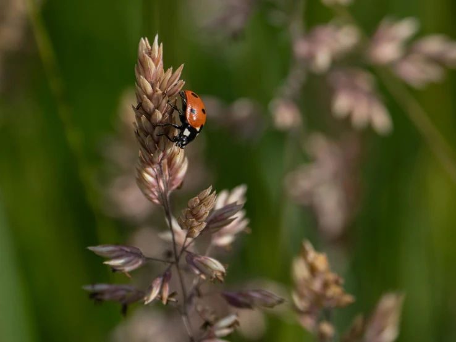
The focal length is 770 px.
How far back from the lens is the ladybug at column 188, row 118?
0.104 meters.
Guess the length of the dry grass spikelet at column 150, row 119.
0.018 meters.
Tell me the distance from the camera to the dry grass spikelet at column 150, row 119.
0.080 meters.
